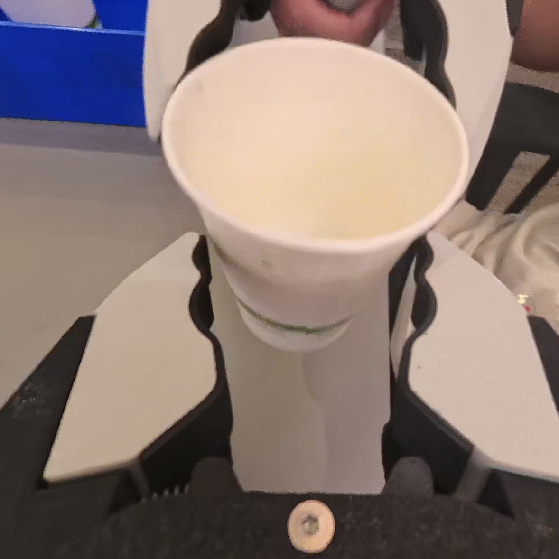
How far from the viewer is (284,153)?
14.0cm

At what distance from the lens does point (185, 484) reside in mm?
75

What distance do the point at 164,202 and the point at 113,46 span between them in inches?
4.57

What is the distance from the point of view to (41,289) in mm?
305

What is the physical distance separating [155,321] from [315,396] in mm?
190

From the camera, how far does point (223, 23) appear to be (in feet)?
0.392

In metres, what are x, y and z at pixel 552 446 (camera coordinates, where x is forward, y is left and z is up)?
(0.059, -0.045, -0.027)

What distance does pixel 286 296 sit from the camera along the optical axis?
0.114m

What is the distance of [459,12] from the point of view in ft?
0.370

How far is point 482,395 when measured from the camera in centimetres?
6.8

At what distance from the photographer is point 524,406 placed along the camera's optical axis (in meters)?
0.065

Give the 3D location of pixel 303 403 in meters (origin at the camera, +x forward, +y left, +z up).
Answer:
(0.258, -0.018, -0.081)
